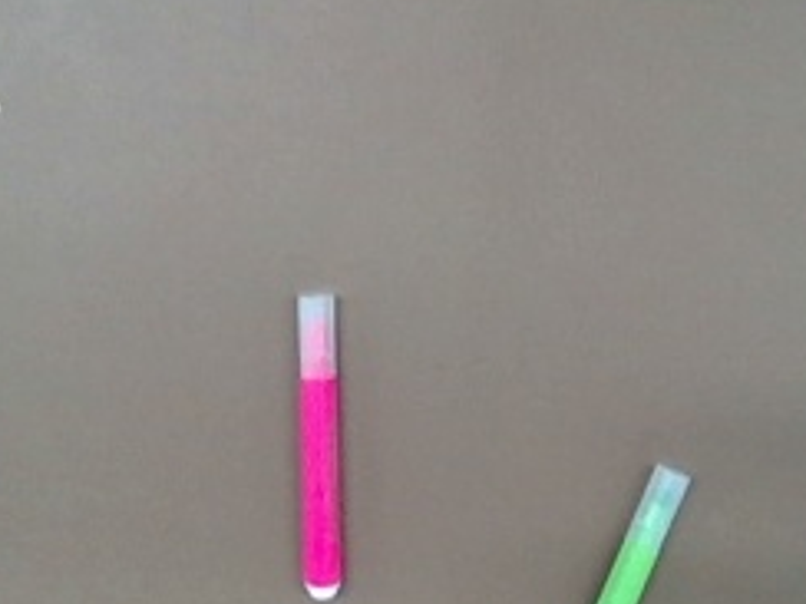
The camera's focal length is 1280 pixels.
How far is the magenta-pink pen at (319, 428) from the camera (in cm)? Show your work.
True size ≈ 13.2 cm
Edges: (318, 295), (322, 598)
Apparent size = √((322 - 318)² + (598 - 295)²) = 303 px
Depth = focal length × true size / apparent size = 1280 × 13.2 / 303 = 55.8 cm
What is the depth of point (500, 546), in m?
0.558
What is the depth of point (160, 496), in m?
0.566
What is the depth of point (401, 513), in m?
0.559
